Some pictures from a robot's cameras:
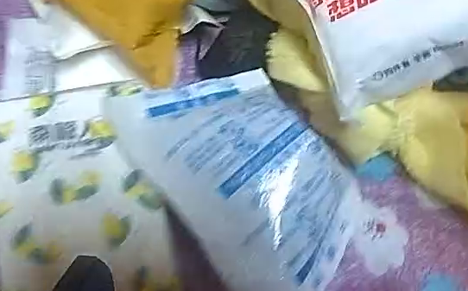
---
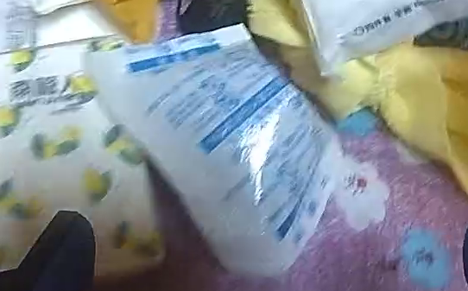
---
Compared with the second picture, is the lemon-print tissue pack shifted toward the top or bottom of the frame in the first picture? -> Bottom
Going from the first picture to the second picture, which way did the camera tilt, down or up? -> Down
